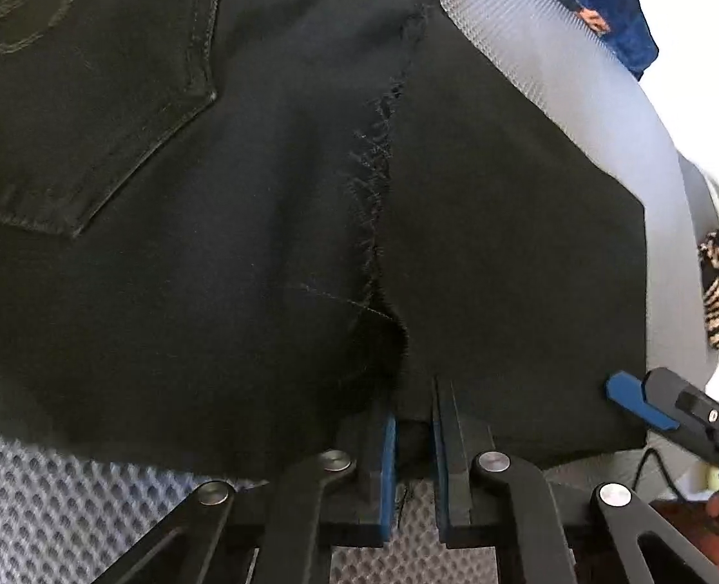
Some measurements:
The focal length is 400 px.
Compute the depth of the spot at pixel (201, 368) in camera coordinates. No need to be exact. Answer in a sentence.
I'd estimate 0.11 meters.
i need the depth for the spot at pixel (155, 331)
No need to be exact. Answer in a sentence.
It's 0.10 meters away.
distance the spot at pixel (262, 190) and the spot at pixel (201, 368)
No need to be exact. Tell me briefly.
0.06 meters
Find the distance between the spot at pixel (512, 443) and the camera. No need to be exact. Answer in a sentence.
I'd say 0.16 meters.
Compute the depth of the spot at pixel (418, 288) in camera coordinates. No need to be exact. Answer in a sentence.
It's roughly 0.14 meters from the lens.
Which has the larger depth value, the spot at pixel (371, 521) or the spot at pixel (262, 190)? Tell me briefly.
The spot at pixel (262, 190).
